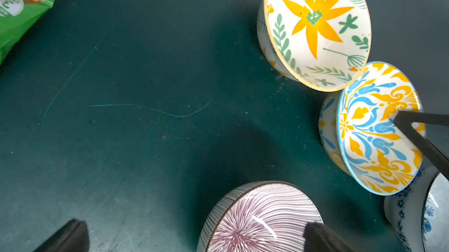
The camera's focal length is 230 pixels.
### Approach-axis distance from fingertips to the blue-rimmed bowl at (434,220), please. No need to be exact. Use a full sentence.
Projected onto the approach axis, the distance from the fingertips to the blue-rimmed bowl at (434,220) comes to 115 millimetres.

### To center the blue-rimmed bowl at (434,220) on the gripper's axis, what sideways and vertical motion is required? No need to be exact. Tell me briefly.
You'd move 275 millimetres to the right and 139 millimetres down.

